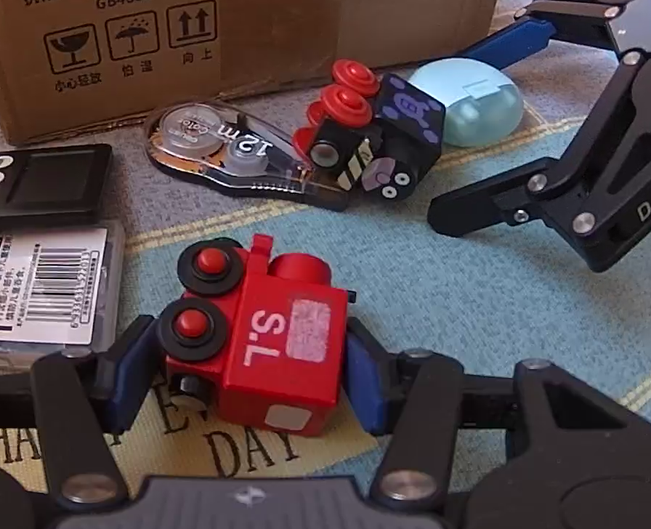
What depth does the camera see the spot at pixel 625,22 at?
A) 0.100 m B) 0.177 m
B

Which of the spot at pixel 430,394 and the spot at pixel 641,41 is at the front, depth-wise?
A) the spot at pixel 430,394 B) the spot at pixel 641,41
A

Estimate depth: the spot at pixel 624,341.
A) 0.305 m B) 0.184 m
B

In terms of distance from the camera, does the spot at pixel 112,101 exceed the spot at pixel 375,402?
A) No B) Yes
B

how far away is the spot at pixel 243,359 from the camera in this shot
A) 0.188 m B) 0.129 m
B

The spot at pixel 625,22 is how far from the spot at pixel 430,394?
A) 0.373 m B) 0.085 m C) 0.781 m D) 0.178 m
D

